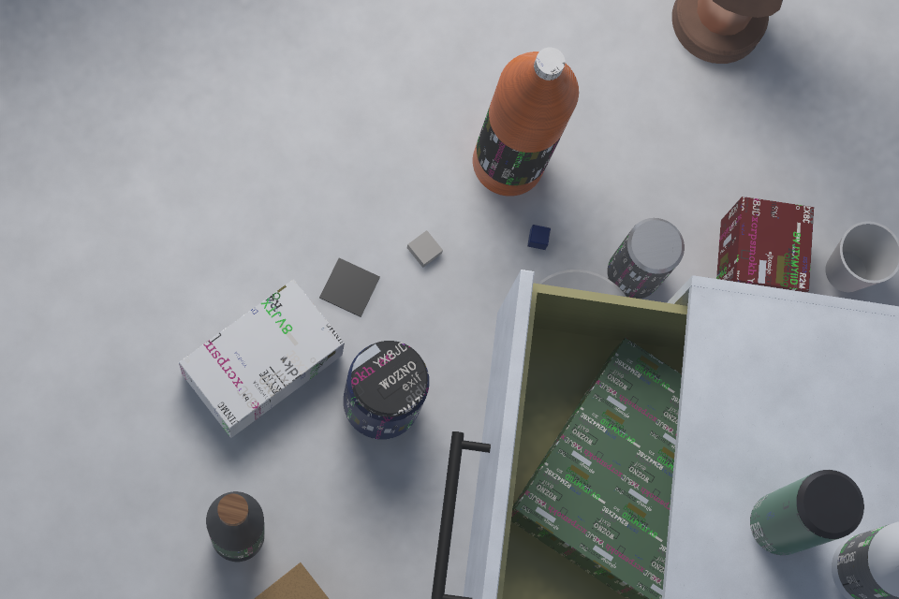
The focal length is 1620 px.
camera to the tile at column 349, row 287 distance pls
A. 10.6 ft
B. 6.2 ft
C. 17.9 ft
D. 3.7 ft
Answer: B
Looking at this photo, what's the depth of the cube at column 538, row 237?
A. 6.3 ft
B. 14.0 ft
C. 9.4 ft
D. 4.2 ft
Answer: A
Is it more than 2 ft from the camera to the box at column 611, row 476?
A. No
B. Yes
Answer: B
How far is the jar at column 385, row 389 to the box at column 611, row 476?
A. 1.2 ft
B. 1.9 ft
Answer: A
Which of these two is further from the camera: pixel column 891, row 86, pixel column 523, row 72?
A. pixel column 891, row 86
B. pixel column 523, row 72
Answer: A
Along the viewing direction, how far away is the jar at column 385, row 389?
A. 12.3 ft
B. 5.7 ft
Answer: B
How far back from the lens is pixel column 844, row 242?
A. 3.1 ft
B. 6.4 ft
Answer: B
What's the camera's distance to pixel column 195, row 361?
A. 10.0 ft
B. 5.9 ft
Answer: B
